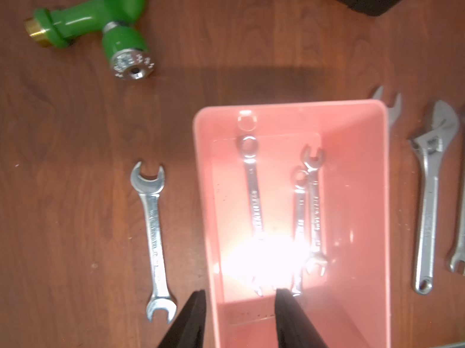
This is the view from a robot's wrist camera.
Along the approach vector, what's the offset from the TCP to the single wrench seen at (253, 197)?
Answer:
140 mm
Tell me whether the double-ended wrench seen at (154, 241) or the green fitting seen at (99, 27) is closer to the end effector's fingertips.
Answer:
The double-ended wrench
Is the single wrench seen at (253, 197) rightward of where the gripper currently is?
Answer:
Yes
